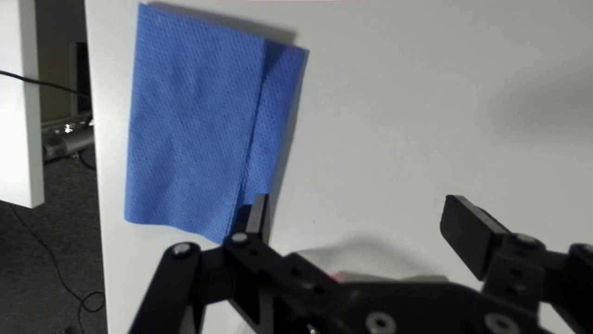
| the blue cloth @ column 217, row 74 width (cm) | 13.1 |
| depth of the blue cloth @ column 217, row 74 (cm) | 26.9 |
